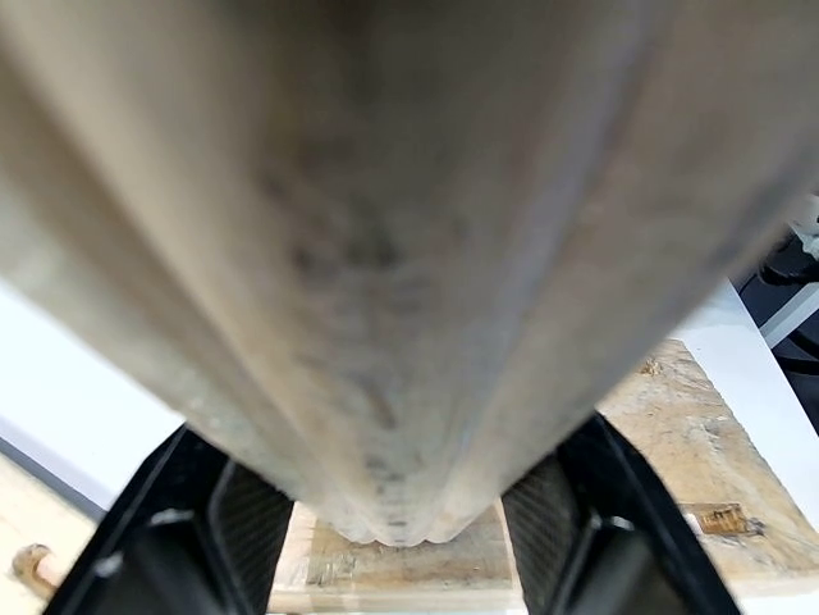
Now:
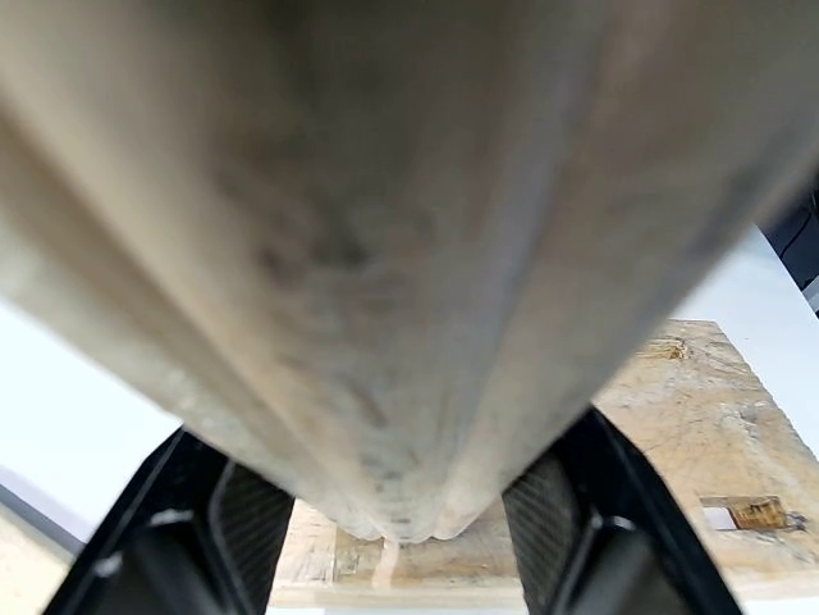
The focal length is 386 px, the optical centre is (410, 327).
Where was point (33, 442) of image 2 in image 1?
[23, 394]
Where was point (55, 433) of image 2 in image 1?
[45, 387]
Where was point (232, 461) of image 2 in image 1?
on the gripper
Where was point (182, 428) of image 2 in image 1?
on the gripper
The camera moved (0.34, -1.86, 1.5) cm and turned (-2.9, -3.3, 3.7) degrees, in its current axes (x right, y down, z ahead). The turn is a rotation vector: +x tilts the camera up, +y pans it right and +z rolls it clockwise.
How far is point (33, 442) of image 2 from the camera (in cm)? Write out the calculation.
Same point in image 1: (23, 394)
Lens distortion: small
Without the rotation = (23, 394) rotated by (2.9, 3.3, -3.7) degrees = (72, 394)
Parallax in y = 394 - 442 = -48 px
Pixels from centre = 394 - 327 = 67 px
Depth = (focal length * move down - pixels from centre * move ahead) / parallax = (386 * (-1.86) - 67 * 1.5) / (-48) = (-717.96 - 100.5) / (-48) = -818.46 / (-48) = 17.1 cm
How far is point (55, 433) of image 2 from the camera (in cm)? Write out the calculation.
Same point in image 1: (45, 387)
Lens distortion: small
Without the rotation = (45, 387) rotated by (2.9, 3.3, -3.7) degrees = (91, 386)
Parallax in y = 386 - 433 = -47 px
Pixels from centre = 386 - 327 = 59 px
Depth = (focal length * move down - pixels from centre * move ahead) / parallax = (386 * (-1.86) - 59 * 1.5) / (-47) = (-717.96 - 88.5) / (-47) = -806.46 / (-47) = 17.2 cm
